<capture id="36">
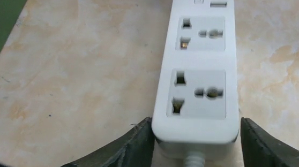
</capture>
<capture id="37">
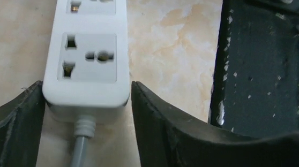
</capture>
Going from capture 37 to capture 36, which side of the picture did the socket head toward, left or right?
right
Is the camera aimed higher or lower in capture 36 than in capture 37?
higher
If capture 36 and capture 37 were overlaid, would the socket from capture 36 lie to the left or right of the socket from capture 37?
right
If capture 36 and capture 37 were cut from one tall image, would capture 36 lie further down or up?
up
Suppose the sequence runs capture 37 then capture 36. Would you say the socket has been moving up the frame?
no
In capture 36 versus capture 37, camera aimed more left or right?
left
